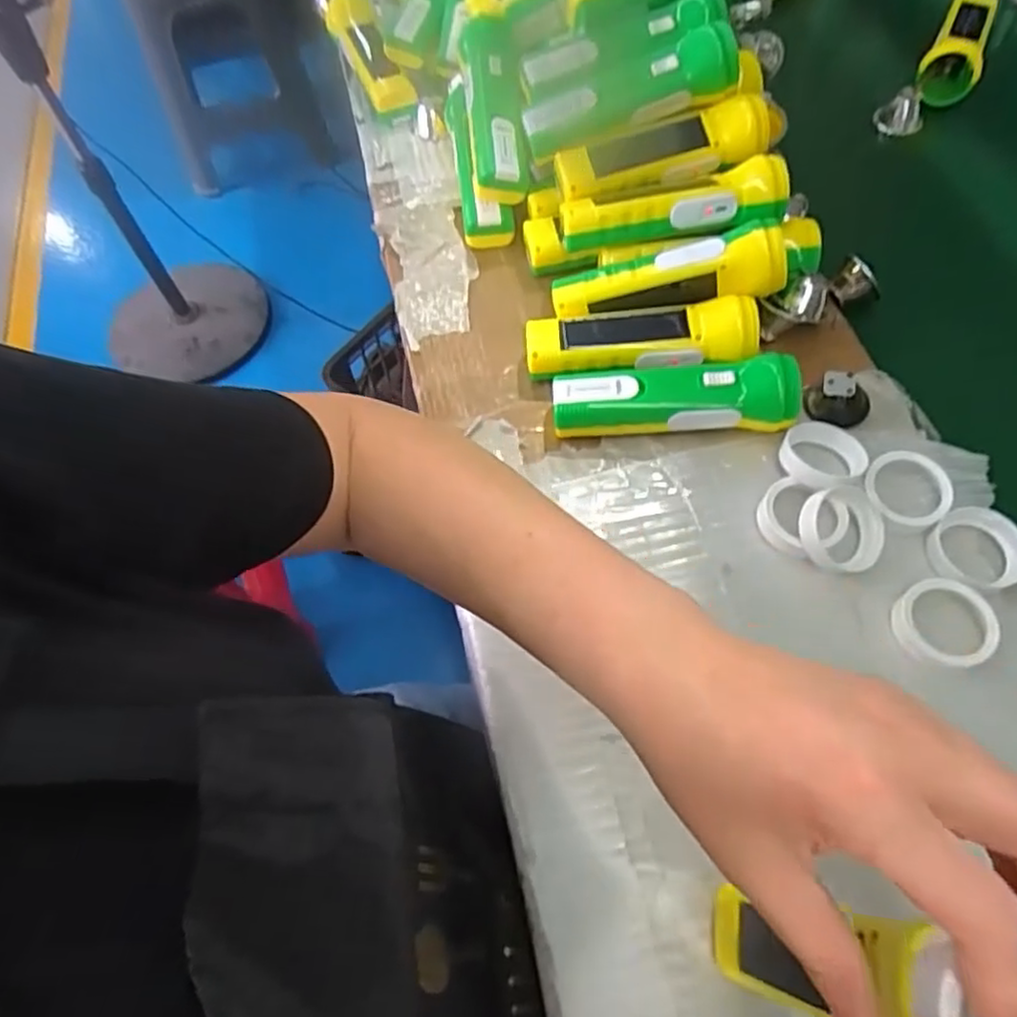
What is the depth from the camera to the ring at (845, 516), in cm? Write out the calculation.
Edge pixels: (797, 529), (884, 529)
Physical size parallel to the image plane ≈ 5.5 cm
Apparent size = 884 − 797 = 87 px
Focal length ≈ 670 px
Distance = focal length × physical size / apparent size = 670 × 5.5 / 87 = 42.4 cm
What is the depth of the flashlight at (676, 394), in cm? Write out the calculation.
Edge pixels: (552, 399), (803, 391)
Physical size parallel to the image plane ≈ 17.3 cm
Apparent size = √((803 − 552)² + (399 − 391)²) = 251 px
Distance = focal length × physical size / apparent size = 670 × 17.3 / 251 = 46.2 cm
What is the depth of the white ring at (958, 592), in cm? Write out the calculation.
Edge pixels: (890, 623), (999, 623)
Physical size parallel to the image plane ≈ 6.4 cm
Apparent size = 999 − 890 = 109 px
Distance = focal length × physical size / apparent size = 670 × 6.4 / 109 = 39.3 cm
